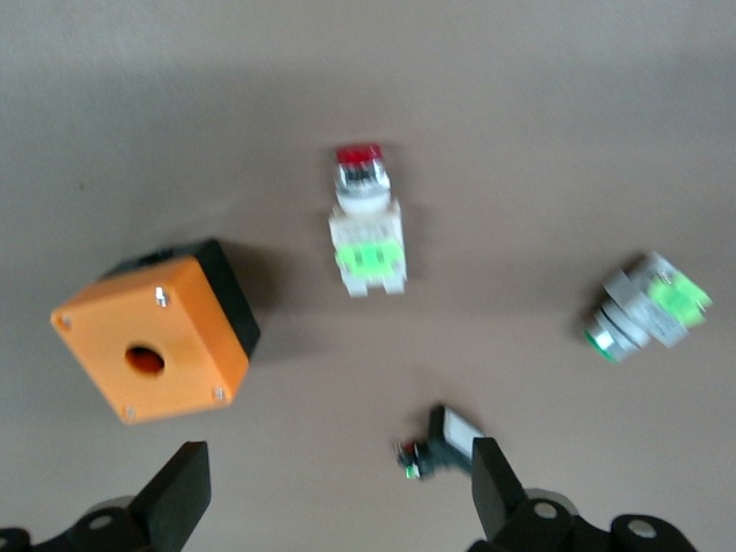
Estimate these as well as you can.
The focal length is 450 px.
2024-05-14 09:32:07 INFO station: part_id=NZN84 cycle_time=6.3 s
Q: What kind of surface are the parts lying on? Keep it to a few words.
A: A plain, greyish flat surface
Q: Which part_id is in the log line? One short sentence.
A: The part_id is NZN84.
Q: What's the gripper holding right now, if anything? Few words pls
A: Nothing, it looks empty
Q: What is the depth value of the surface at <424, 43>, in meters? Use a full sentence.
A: The z-distance from the camera to the surface at <424, 43> is 0.22 m.
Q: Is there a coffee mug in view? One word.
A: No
